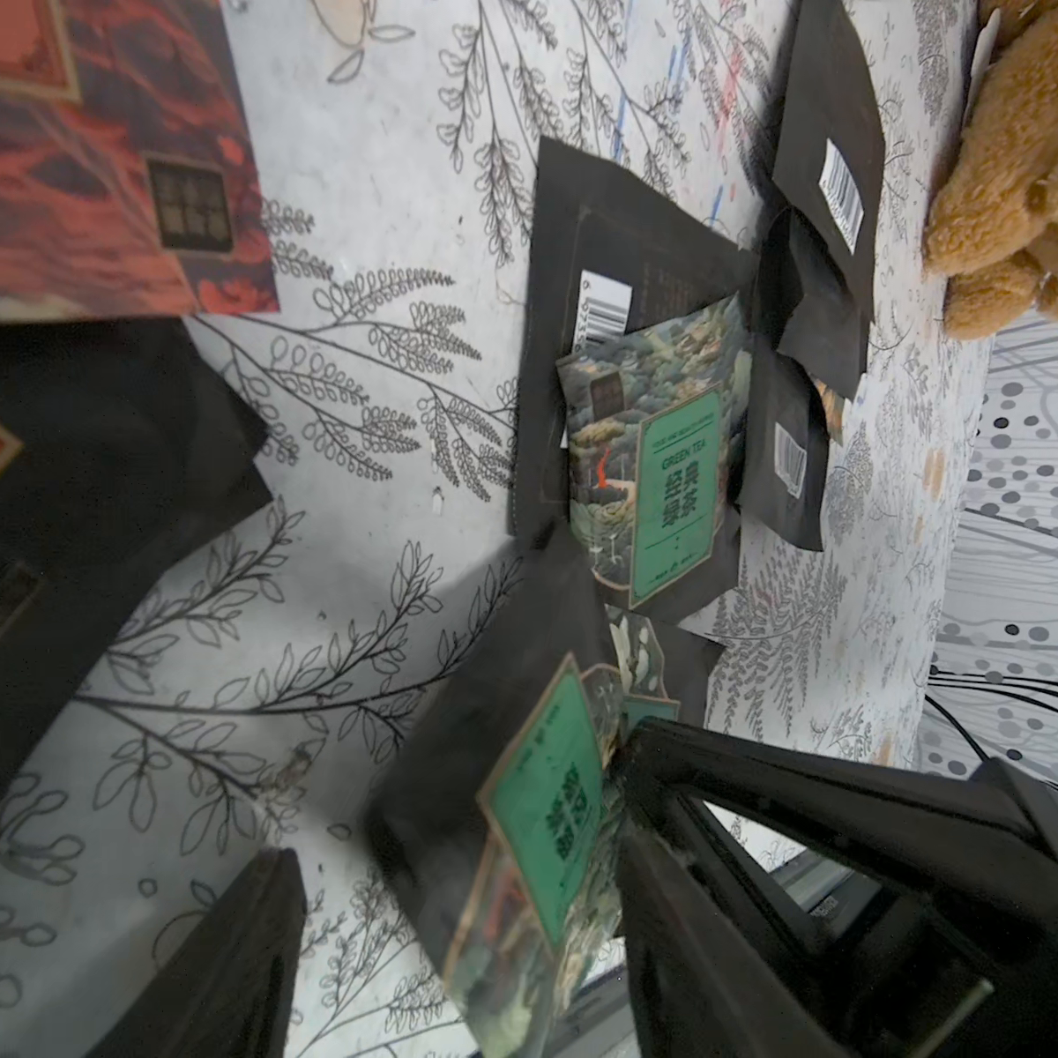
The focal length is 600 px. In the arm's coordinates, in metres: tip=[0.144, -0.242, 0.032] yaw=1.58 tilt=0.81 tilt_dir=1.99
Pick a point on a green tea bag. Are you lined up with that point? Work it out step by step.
Green tea bag: pixel (542, 824)
Where the gripper would land if it went straight down: (370, 810)
Error right in the picture ≈ 0.032 m
Error up in the picture ≈ -0.010 m
Picture right, in the arm's axes = (cos(yaw), sin(yaw)) = (cos(1.58), sin(1.58)) = (-0.009, 1.000)
Picture up, in the arm's axes = (-sin(yaw), cos(yaw)) = (-1.000, -0.009)
Move = error right × picture right + error up × picture up = 0.032 × (-0.009, 1.000) + (-0.010) × (-1.000, -0.009) = (0.010, 0.032) m
Target = tip + move = (0.144, -0.242) + (0.010, 0.032) = (0.154, -0.210) m
Distance to move = √(0.010² + 0.032²) = 0.034 m
Lined up (within 0.02 m)? 0.034 ≥ 0.02, so no
